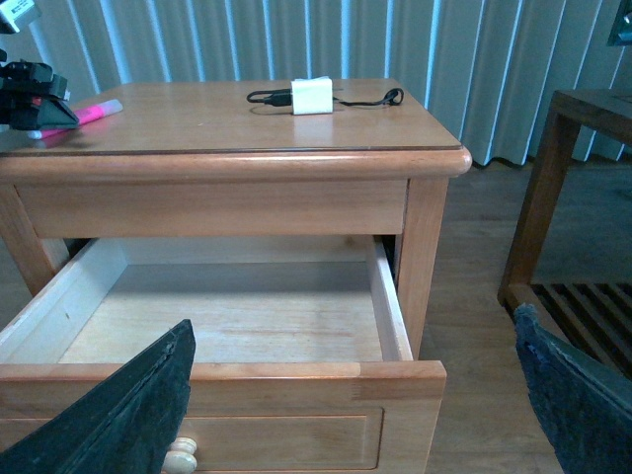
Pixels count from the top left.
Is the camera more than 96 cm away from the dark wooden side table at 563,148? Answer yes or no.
No
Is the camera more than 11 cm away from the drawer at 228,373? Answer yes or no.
Yes
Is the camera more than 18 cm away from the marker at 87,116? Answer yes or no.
Yes
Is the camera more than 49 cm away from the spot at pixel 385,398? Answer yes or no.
No
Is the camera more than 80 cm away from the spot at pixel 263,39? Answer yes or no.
Yes
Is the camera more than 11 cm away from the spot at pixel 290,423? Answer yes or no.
Yes
